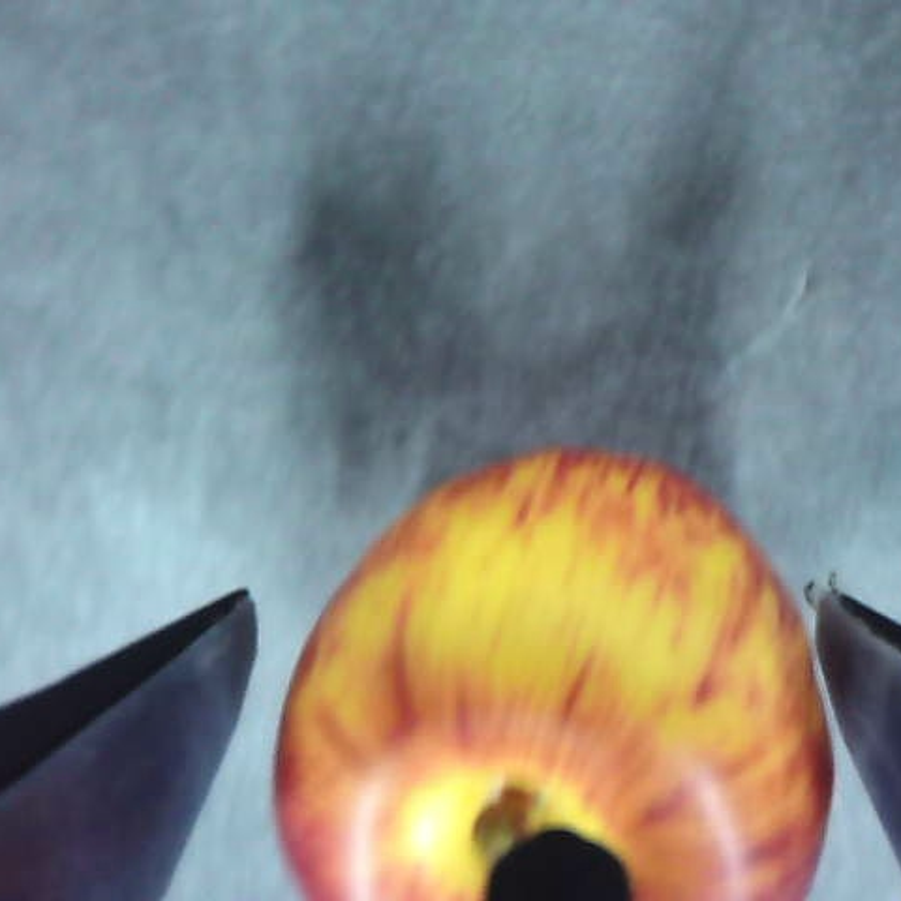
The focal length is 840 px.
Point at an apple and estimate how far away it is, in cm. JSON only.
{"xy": [550, 676], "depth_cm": 9.3}
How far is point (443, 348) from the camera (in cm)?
14.6
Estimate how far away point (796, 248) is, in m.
0.14
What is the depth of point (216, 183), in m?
0.14
